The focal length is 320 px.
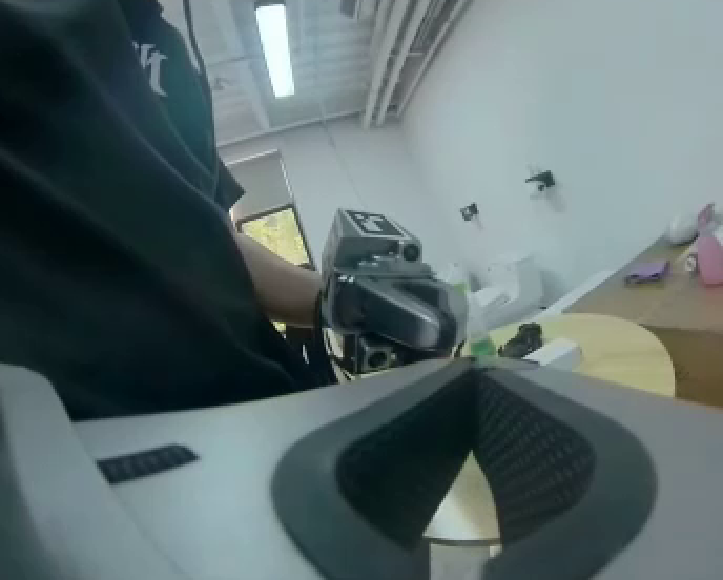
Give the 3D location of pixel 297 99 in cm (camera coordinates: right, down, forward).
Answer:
(-81.2, -198.3, 317.7)

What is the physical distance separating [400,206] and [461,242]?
35.91 inches

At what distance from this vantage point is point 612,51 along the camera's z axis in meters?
0.806

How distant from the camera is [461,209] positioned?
283.2cm

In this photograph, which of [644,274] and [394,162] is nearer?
[644,274]

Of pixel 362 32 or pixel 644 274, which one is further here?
pixel 362 32

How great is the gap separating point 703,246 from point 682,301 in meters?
0.152

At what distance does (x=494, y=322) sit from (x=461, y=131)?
1583 millimetres

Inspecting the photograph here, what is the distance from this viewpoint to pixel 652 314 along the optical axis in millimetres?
562

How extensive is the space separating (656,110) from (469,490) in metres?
1.452

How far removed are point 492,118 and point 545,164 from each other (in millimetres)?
575

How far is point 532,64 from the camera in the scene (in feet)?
4.205

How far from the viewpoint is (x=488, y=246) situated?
269.5cm

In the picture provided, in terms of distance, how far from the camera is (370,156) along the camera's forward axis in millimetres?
3662

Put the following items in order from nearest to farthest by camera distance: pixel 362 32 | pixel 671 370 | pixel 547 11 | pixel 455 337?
pixel 455 337 → pixel 671 370 → pixel 547 11 → pixel 362 32

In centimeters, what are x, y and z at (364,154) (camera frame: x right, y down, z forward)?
(-2.3, -159.6, 366.0)

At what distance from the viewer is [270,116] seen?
3.288 m

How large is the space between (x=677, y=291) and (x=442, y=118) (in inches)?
100.00

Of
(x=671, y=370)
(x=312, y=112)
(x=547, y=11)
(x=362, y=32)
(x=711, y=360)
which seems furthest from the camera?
(x=312, y=112)

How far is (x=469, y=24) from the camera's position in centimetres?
161.1

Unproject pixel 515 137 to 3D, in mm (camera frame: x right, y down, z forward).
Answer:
(962, -965, 1712)

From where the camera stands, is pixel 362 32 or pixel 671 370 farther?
pixel 362 32

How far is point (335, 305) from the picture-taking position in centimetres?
27.6
